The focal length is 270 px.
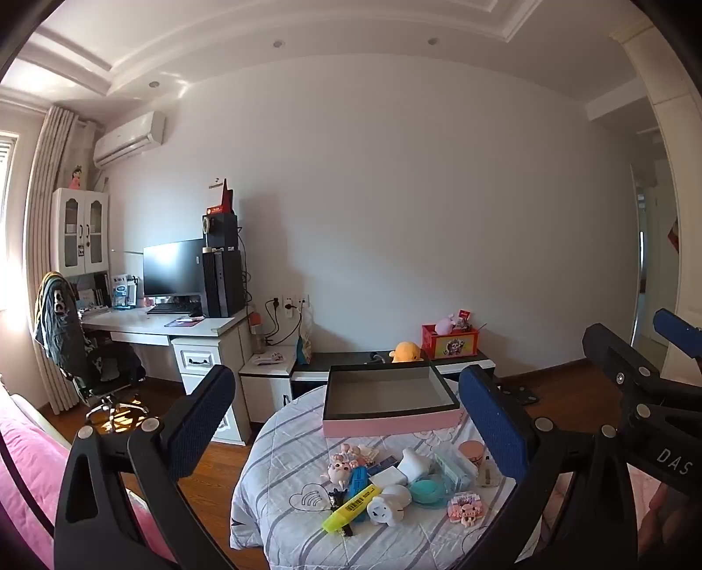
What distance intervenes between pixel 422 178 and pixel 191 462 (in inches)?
72.14

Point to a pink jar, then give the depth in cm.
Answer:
(471, 452), 34.4 cm

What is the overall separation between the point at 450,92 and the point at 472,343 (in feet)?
5.98

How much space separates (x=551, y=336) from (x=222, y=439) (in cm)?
252.8

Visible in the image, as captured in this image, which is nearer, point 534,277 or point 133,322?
point 133,322

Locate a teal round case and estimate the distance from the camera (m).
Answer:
(425, 491), 0.301 m

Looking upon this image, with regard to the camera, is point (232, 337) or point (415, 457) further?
point (232, 337)

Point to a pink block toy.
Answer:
(465, 511)

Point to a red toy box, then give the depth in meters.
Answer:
(449, 342), 1.527 meters

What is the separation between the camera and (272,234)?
167.2 centimetres

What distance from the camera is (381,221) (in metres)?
1.66

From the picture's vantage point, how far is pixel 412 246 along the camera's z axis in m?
1.68

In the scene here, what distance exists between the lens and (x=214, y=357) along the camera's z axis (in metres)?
1.20

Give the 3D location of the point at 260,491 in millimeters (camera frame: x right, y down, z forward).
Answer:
(-137, 330, 332)

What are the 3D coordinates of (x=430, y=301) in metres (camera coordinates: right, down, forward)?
(0.561, 0.081, 1.715)

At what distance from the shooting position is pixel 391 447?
1.470 ft

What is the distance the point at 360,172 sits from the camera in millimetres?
1625

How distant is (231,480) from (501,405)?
4.801 ft

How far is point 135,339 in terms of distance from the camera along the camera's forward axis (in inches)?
47.04

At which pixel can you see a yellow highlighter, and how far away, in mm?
(351, 507), 281 mm

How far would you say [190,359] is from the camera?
47.49 inches

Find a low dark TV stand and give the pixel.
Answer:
(351,362)
